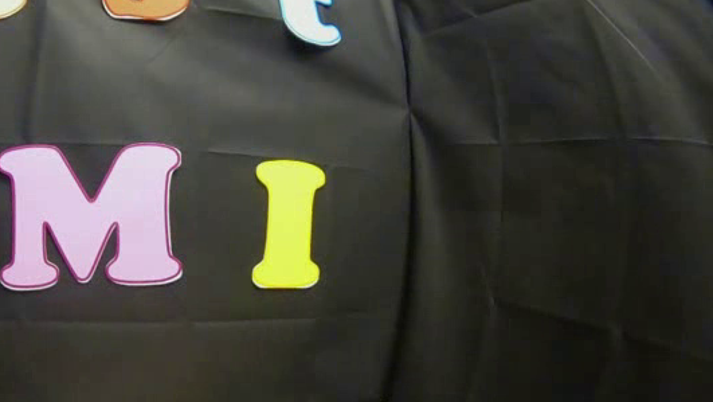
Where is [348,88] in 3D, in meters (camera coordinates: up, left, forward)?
(0.330, 0.000, 1.116)

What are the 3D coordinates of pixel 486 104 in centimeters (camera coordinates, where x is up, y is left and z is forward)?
(27.5, -33.9, 103.8)

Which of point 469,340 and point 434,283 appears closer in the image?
point 469,340

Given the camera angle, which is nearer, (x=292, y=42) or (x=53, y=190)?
(x=53, y=190)

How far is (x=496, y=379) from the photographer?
893 mm

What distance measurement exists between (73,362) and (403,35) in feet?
4.277

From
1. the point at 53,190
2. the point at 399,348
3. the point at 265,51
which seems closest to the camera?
the point at 53,190

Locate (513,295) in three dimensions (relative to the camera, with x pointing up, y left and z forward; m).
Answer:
(-0.207, -0.362, 0.919)

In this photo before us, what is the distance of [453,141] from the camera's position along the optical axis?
110.3 centimetres

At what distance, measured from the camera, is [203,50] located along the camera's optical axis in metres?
0.910

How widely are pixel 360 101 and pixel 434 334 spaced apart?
679mm

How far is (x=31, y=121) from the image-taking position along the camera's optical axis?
67.5 cm

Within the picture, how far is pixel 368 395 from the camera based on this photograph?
1.061 m

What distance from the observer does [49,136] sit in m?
0.693

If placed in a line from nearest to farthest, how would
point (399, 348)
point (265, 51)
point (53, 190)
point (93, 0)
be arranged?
point (53, 190)
point (93, 0)
point (265, 51)
point (399, 348)

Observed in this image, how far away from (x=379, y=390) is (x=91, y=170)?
3.075 feet

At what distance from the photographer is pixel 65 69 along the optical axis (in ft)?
2.384

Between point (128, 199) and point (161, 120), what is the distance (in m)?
0.206

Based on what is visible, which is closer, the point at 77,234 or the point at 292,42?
the point at 77,234

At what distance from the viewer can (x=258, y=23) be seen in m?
1.003

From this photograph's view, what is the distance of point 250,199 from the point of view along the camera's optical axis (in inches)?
36.21

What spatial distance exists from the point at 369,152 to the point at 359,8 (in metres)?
0.514

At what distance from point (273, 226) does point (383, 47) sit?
2.273 ft
